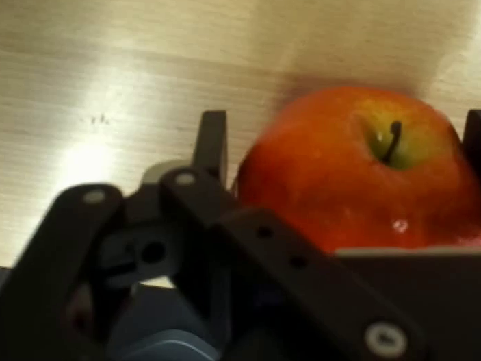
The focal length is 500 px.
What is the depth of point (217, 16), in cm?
16.8
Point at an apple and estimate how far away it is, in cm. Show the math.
Pixel: (359, 169)
Edge pixels: (238, 172), (469, 166)
Span in pixels = sqrt((469 - 238)^2 + (172 - 166)^2) = 231 px
True span ≈ 6.7 cm
Distance from the camera = focal length * true span / span in pixels = 500 * 6.7 / 231 = 14.5 cm
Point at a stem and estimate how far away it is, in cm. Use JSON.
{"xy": [396, 134], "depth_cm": 14.9}
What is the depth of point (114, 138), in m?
0.197
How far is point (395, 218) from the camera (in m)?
0.128
